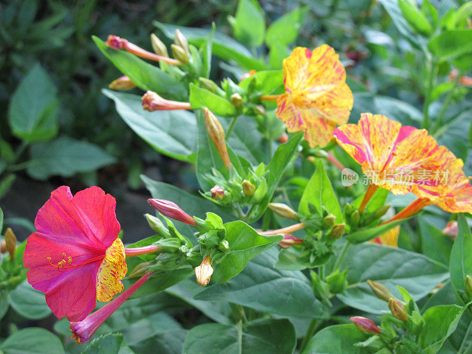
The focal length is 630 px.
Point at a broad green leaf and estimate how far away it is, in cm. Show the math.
Location: (272, 288)
Endpoints: (197, 294), (324, 306)
Span in pixels = √((324 - 197)² + (306 - 294)²) = 128 px
Real span ≈ 3.6 cm
Distance = focal length × real span / span in pixels = 630 × 3.6 / 128 = 17.7 cm
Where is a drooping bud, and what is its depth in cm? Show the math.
Location: (216, 135)
Endpoints: (205, 107), (230, 168)
Span in pixels = √((230 - 205)² + (168 - 107)²) = 66 px
Real span ≈ 1.9 cm
Distance = focal length × real span / span in pixels = 630 × 1.9 / 66 = 18.1 cm
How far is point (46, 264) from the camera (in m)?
0.159
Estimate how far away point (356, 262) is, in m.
0.198
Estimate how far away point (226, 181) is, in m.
0.180
